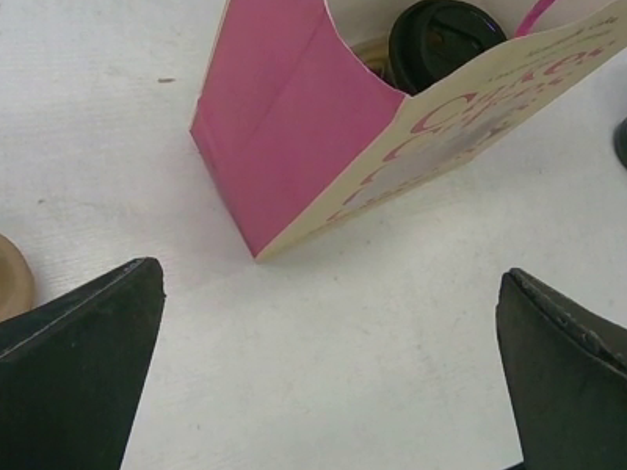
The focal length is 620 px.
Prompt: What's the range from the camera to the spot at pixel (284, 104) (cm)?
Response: Looks like 27.8 cm.

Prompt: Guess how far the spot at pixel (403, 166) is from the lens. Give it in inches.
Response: Roughly 13.7 in.

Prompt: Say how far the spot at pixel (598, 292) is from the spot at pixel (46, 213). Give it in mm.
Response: It comes to 446 mm.

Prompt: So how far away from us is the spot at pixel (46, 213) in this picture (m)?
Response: It's 0.413 m away.

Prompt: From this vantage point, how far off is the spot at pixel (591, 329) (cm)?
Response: Depth: 9.8 cm.

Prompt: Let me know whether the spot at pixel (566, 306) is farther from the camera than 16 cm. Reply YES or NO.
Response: NO

